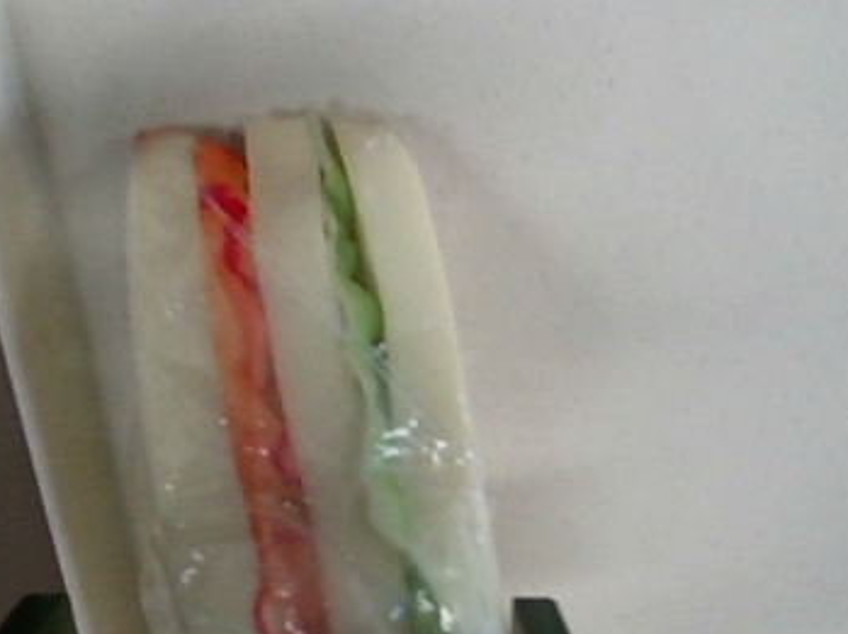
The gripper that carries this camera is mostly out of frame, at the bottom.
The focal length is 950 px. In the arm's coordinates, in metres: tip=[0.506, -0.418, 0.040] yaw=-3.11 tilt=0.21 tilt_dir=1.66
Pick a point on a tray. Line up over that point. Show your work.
Tray: pixel (752, 93)
Spot straight below the gripper: (296, 625)
Offset right in the image ≈ 0.081 m
Offset up in the image ≈ 0.084 m
Image right, in the arm's axes = (cos(yaw), sin(yaw)) = (cos(-3.11), sin(-3.11)) = (-1.000, -0.032)
Image up, in the arm's axes = (-sin(yaw), cos(yaw)) = (0.032, -1.000)
Move = offset right × image right + offset up × image up = 0.081 × (-1.000, -0.032) + 0.084 × (0.032, -1.000) = (-0.078, -0.087) m
New position = tip + move = (0.506, -0.418) + (-0.078, -0.087) = (0.428, -0.505) m
Length of the move = √((-0.078)² + (-0.087)²) = 0.117 m
Lined up before moving (within 0.02 m)? 0.117 ≥ 0.02, so no
